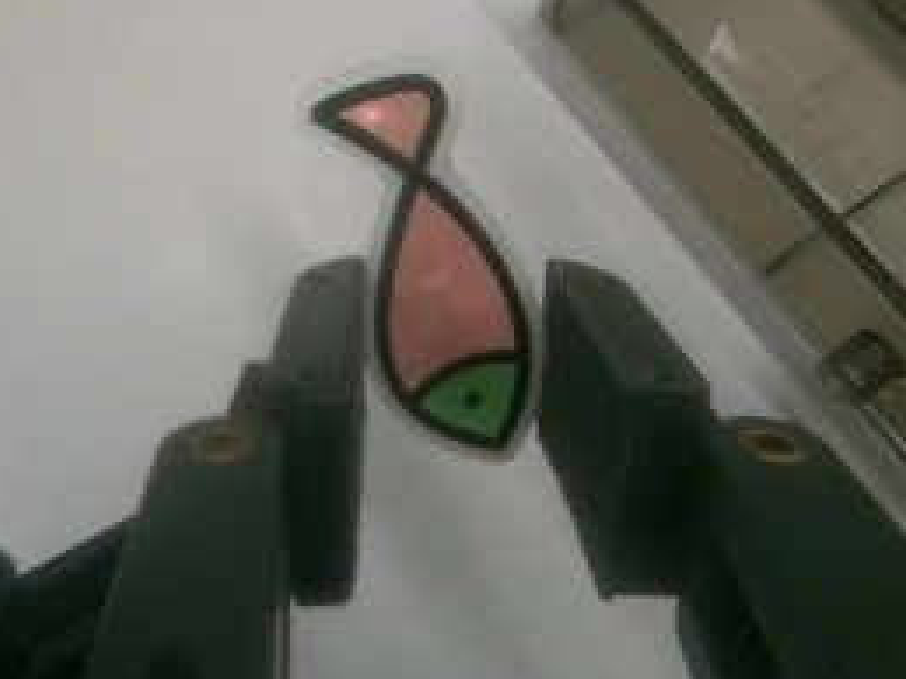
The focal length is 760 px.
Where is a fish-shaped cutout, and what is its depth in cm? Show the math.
Position in the image: (442, 278)
Edge pixels: (380, 282), (498, 249)
Apparent size = sqrt((498 - 380)^2 + (282 - 249)^2) = 123 px
Actual size: about 1.5 cm
Depth = focal length * actual size / apparent size = 760 * 1.5 / 123 = 9.3 cm
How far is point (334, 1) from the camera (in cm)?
18.5
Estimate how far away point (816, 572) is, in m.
0.05
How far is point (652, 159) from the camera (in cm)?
16.8
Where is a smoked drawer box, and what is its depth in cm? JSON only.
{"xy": [876, 78], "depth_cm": 17.2}
